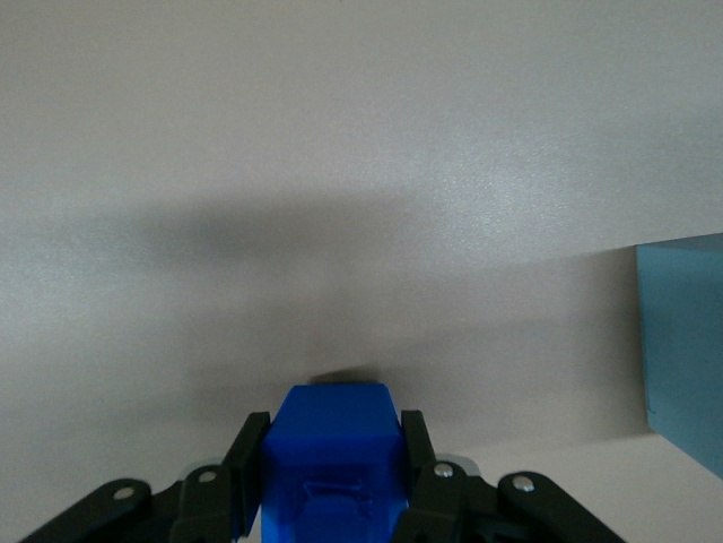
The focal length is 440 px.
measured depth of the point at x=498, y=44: 194 millimetres.
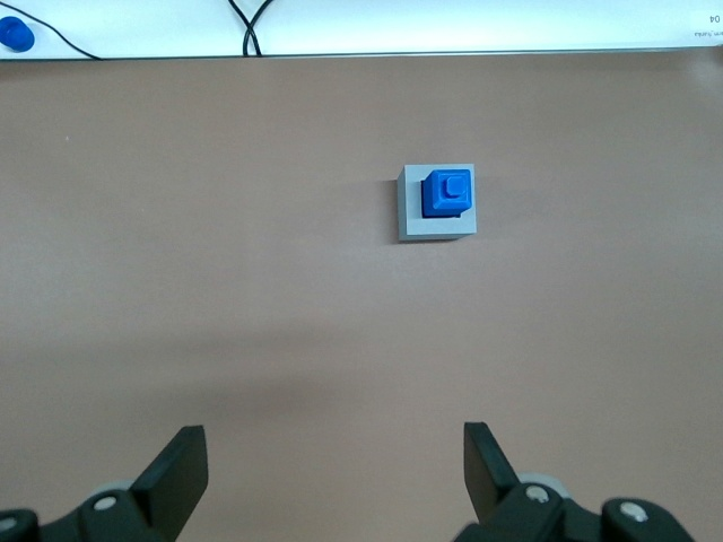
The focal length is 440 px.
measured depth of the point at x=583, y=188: 652 millimetres.
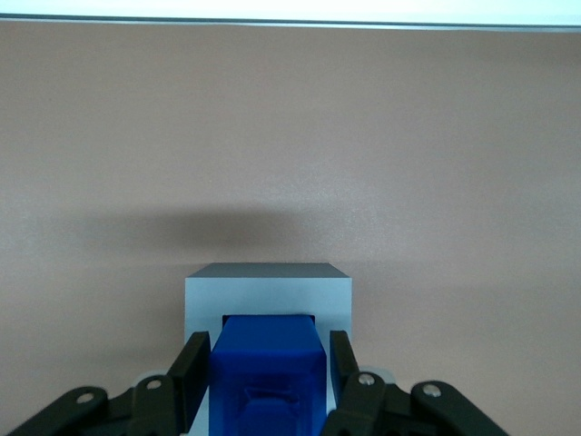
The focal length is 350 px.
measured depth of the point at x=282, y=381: 127 millimetres.
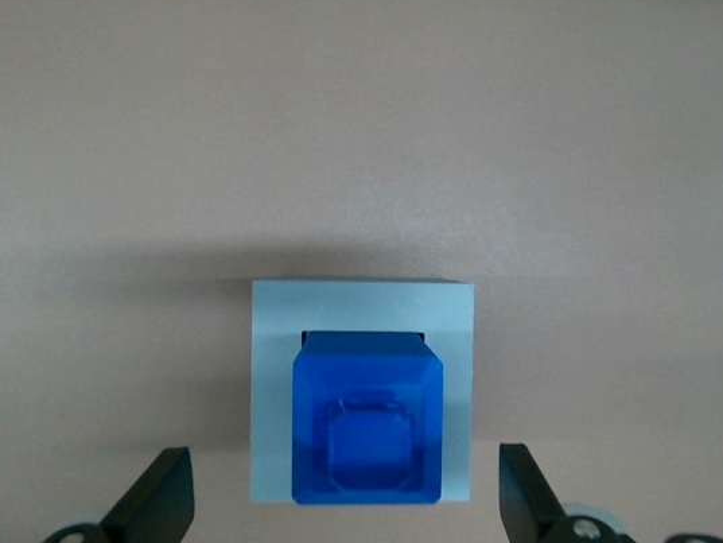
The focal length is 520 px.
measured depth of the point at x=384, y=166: 291 millimetres.
